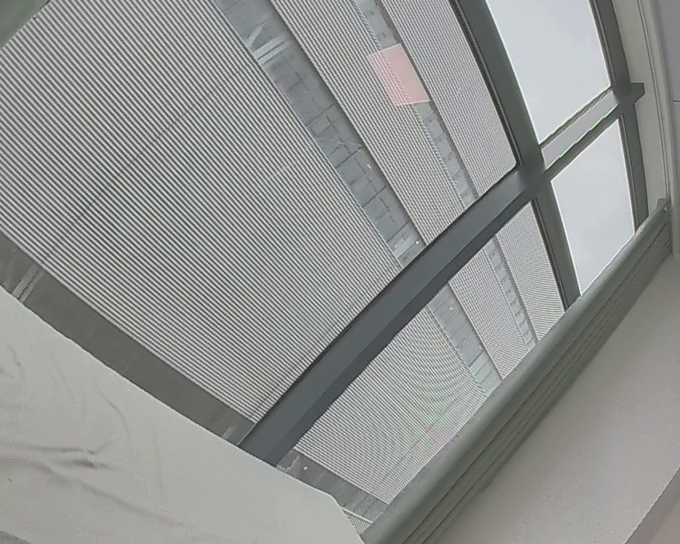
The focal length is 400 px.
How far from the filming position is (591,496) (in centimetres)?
144.2

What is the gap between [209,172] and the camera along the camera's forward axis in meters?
1.19

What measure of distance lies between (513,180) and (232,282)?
1201 millimetres

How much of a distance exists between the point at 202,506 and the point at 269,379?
26.87 inches

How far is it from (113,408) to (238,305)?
1.789 feet

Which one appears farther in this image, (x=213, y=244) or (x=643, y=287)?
(x=643, y=287)

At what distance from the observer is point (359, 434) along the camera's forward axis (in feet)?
5.03

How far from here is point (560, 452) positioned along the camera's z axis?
169.4 centimetres

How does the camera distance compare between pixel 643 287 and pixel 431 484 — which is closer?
pixel 431 484

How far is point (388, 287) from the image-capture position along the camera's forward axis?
1.55m

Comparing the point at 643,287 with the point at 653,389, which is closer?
the point at 653,389

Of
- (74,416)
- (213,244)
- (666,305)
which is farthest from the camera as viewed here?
(666,305)

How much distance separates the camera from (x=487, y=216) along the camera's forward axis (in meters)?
1.57

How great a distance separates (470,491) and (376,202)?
1444mm

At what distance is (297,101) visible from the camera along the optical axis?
124.9 cm

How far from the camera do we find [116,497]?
560 millimetres

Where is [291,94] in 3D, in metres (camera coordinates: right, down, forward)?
(-0.156, -0.535, 1.235)

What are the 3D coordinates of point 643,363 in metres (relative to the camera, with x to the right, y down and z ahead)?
(1.667, 0.425, 1.784)

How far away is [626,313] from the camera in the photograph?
2.06m

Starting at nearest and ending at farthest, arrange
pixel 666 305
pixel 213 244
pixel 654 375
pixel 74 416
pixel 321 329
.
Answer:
pixel 74 416 < pixel 213 244 < pixel 321 329 < pixel 654 375 < pixel 666 305

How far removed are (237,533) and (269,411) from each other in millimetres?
706

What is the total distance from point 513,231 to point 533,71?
0.72 m

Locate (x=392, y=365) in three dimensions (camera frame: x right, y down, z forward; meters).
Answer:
(0.200, 0.360, 1.535)
